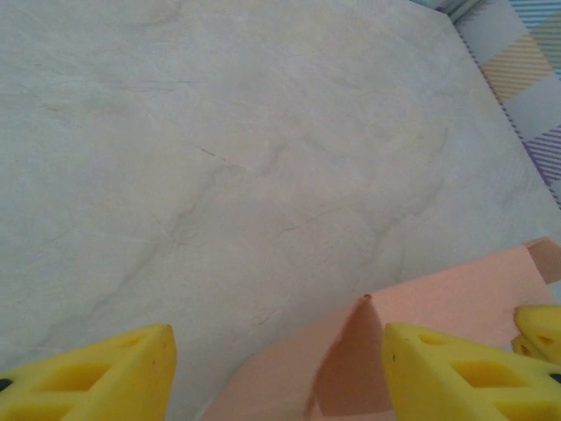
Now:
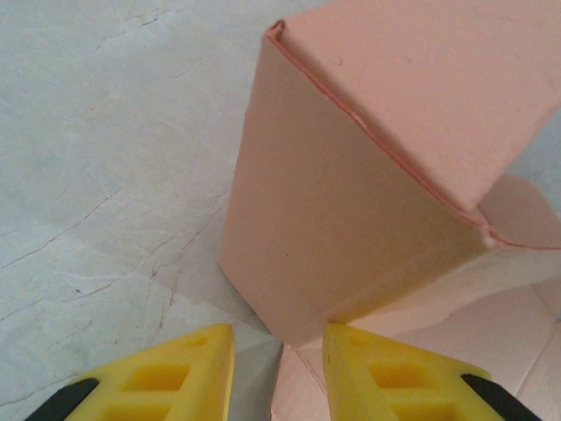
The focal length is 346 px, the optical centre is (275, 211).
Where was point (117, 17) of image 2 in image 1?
[244, 319]
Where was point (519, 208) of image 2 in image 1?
out of view
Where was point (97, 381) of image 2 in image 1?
on the gripper
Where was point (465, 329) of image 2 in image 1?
out of view
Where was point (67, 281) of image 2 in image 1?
out of view
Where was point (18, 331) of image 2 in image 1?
out of view
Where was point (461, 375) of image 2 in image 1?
on the gripper
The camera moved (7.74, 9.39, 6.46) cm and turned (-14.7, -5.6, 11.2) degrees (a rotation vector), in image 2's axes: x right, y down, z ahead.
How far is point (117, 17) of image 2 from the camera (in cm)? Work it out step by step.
Same point in image 1: (244, 319)
Lens distortion: small
Corrected for the turn = (244, 319) rotated by (14.7, 5.6, -11.2) degrees = (291, 228)
Parallax in y = 228 − 17 = 211 px
Pixels from centre = 228 − 211 = 17 px
Depth = (focal length × move down − pixels from centre × move ahead) ÷ parallax = (346 × 9.39 − 17 × 6.46) ÷ 211 = (3248.94 − 109.82) ÷ 211 = 3139.12 ÷ 211 = 14.9 cm
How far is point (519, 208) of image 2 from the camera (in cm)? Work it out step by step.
Same point in image 1: out of view, so can't triangulate
Estimated depth ≈ 20.0 cm
